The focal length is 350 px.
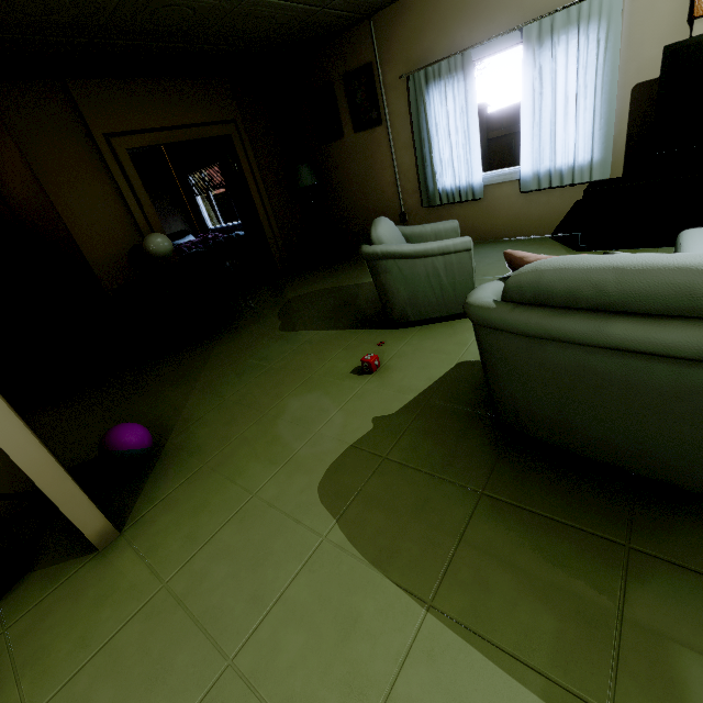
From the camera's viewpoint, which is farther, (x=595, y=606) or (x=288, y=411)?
(x=288, y=411)

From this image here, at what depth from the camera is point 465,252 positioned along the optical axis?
8.63 feet

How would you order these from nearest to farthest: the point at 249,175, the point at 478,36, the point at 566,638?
the point at 566,638 → the point at 478,36 → the point at 249,175

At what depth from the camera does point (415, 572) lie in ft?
4.26

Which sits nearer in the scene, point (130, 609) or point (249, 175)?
point (130, 609)

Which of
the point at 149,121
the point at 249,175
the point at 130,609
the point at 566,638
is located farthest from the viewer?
the point at 249,175

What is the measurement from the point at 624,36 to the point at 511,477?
164 inches

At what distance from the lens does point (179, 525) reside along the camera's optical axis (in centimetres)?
177

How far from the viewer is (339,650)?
3.76ft

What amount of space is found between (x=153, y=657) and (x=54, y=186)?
4370 mm

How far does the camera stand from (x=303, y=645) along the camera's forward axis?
1186mm

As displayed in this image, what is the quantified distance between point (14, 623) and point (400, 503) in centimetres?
175

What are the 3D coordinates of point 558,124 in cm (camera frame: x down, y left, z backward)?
(-240, -219, -371)

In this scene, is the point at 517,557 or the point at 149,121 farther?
the point at 149,121

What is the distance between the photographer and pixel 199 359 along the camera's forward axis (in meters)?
3.60

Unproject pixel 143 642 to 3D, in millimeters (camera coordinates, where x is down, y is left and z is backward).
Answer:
(1093, 783, -1322)

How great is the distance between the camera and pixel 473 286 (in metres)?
2.77

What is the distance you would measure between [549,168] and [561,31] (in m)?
1.18

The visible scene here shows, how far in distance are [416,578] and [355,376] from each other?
147cm

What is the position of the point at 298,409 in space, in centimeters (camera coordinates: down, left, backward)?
(39, 36, -240)

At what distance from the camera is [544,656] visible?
102 cm

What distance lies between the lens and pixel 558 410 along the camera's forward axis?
4.62 ft

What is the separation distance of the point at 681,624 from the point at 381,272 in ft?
7.85
